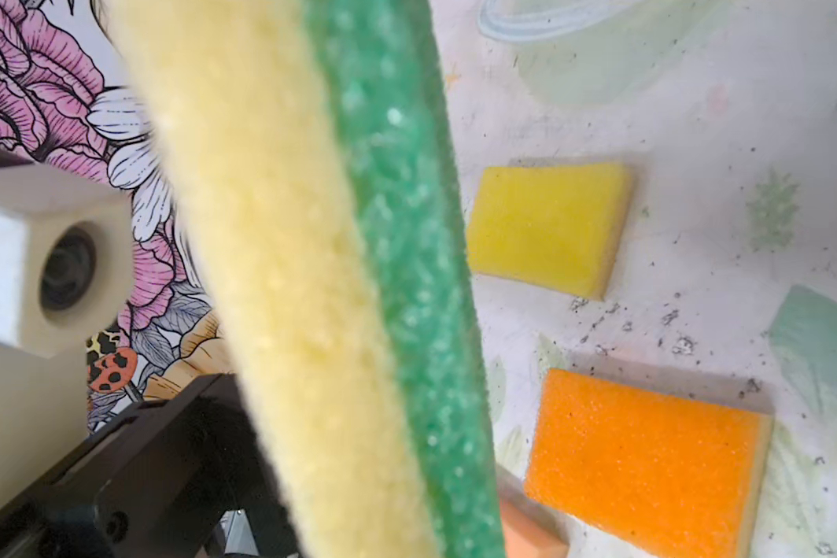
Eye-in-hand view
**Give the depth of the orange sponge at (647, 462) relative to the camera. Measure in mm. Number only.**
249

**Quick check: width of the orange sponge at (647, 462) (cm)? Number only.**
6.7

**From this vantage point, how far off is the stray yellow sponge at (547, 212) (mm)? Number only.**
319

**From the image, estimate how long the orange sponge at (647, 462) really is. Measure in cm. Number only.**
11.3

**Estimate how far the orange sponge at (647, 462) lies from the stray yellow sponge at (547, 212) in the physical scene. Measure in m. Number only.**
0.149

